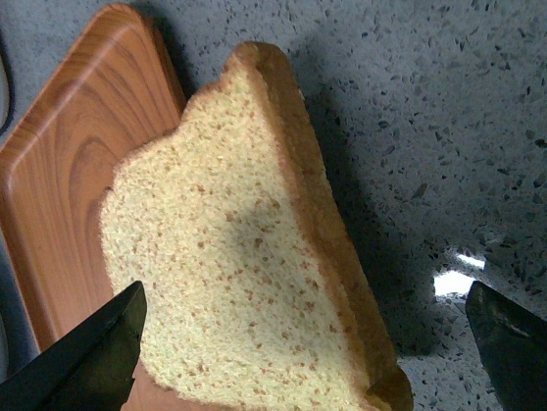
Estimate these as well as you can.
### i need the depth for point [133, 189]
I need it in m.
About 0.160 metres.

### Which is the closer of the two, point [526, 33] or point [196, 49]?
Point [526, 33].

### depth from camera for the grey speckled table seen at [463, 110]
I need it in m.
About 0.113 metres.

